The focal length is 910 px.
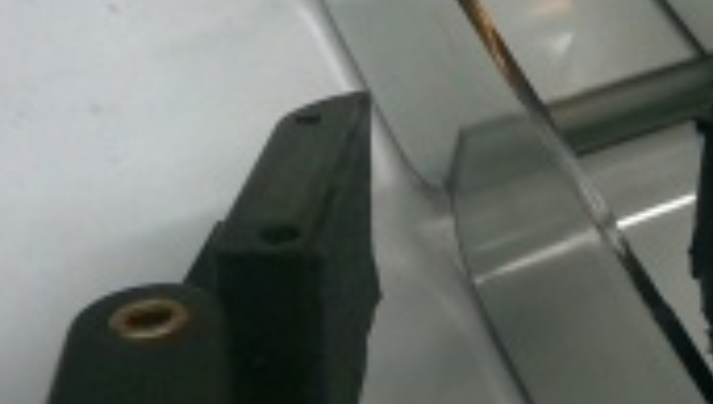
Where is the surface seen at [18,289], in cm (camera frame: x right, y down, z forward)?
(-4.5, 1.1, 12.8)

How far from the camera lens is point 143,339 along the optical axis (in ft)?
0.228

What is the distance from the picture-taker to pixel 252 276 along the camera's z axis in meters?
0.075

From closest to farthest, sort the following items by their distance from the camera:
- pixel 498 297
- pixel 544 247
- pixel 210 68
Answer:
pixel 544 247
pixel 498 297
pixel 210 68

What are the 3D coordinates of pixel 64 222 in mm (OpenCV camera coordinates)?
(-41, 3, 134)

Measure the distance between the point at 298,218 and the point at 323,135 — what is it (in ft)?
0.054

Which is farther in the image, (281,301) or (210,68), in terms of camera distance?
(210,68)

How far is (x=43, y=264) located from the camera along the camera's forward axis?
5.13 inches

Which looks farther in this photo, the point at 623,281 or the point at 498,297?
the point at 498,297

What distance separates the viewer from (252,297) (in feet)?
0.247

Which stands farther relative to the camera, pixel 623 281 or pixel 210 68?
pixel 210 68

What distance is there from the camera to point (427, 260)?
13.3cm

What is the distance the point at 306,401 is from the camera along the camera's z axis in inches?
3.07

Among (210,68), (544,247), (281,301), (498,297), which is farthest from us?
(210,68)

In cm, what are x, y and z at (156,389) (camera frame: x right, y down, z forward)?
(-1.3, 1.3, 6.4)

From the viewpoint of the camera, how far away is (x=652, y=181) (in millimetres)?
141

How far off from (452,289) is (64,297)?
0.053 meters

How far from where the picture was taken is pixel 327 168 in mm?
86

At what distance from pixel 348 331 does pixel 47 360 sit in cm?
5.4

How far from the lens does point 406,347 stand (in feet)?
0.413

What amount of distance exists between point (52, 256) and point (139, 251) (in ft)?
0.038

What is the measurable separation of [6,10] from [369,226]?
0.088 meters
